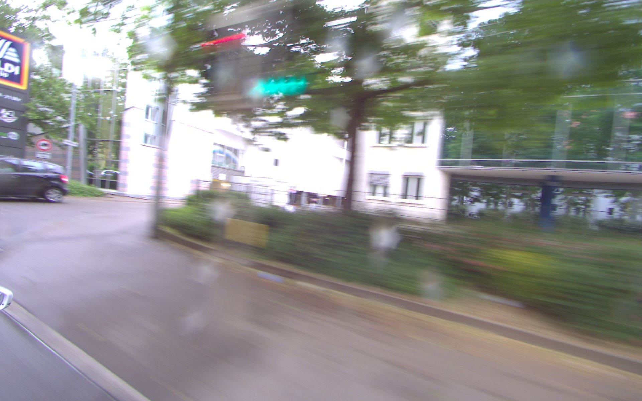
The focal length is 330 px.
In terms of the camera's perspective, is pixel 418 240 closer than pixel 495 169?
Yes

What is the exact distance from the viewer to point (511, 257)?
4.56m

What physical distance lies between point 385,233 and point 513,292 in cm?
220

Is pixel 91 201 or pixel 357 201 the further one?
pixel 91 201

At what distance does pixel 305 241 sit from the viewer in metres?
6.15

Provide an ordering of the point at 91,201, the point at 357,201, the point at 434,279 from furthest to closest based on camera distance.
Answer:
the point at 91,201 > the point at 357,201 > the point at 434,279

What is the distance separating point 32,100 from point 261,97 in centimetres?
2184

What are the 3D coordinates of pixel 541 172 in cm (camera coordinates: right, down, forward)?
(1040, -168, 1567)

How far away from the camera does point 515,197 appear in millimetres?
18764

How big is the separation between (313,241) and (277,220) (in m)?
1.60

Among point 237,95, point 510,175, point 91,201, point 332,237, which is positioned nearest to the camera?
point 237,95

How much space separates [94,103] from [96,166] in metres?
3.95

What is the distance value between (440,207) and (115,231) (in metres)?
16.1

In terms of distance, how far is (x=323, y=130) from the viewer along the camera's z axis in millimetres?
6510

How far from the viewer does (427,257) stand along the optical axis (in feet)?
19.4

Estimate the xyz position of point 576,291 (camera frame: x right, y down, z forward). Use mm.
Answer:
(3043, 944, 3954)

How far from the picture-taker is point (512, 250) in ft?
16.5

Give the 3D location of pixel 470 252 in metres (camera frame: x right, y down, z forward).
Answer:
(2.34, 0.65, 5.22)

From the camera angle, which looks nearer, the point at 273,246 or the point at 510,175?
the point at 273,246

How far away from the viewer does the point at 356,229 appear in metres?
6.25

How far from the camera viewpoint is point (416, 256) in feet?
18.3

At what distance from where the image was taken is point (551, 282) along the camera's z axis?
4.14 metres

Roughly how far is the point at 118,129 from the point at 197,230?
65.8 ft
